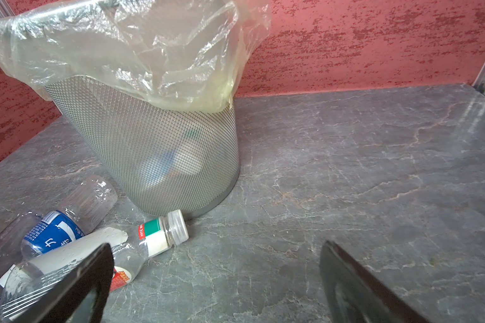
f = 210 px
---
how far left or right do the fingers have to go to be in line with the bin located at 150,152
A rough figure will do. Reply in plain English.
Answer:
To be in line with the bin located at 150,152, the fingertips should slide 71 mm left.
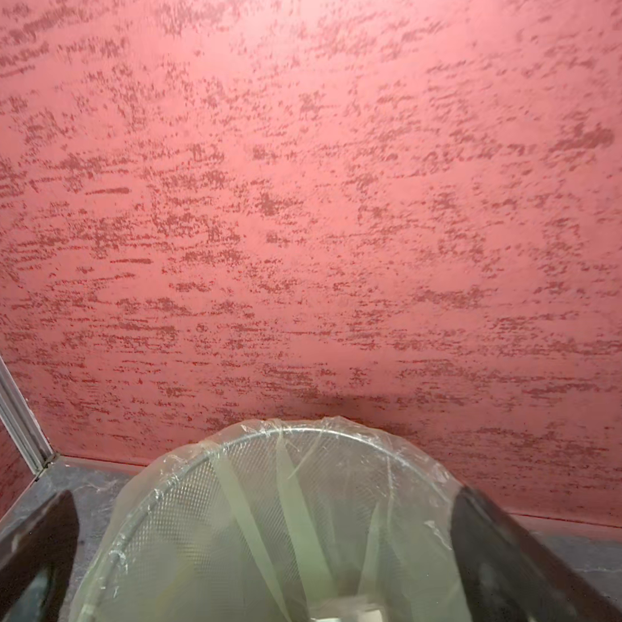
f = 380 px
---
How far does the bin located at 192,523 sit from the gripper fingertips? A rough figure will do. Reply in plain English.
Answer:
The gap from the gripper tips to the bin located at 192,523 is around 280 mm.
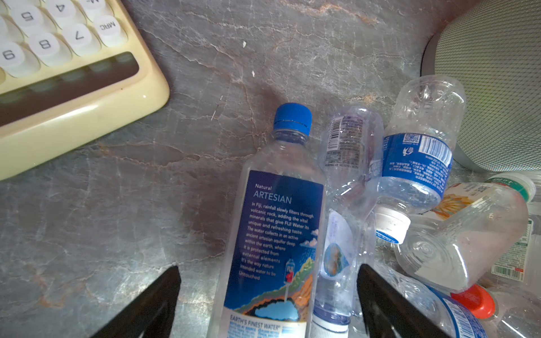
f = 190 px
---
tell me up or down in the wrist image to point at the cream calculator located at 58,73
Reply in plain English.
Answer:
In image space, the end effector points at the cream calculator located at 58,73 after moving up.
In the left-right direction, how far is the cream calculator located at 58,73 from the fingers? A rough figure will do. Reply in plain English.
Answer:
The sideways correction needed to align the end effector with the cream calculator located at 58,73 is 137 mm left.
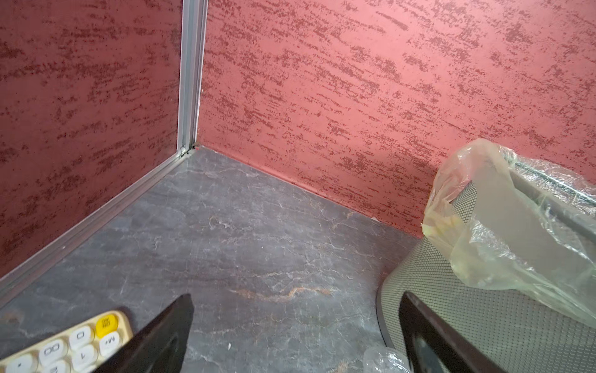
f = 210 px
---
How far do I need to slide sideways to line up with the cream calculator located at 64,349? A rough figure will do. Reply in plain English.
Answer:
Compared with the fingertips, the cream calculator located at 64,349 sits off to the side by 215 mm left.
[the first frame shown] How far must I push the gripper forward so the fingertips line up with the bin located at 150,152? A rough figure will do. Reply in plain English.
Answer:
The axial distance from the jaws to the bin located at 150,152 is 153 mm.
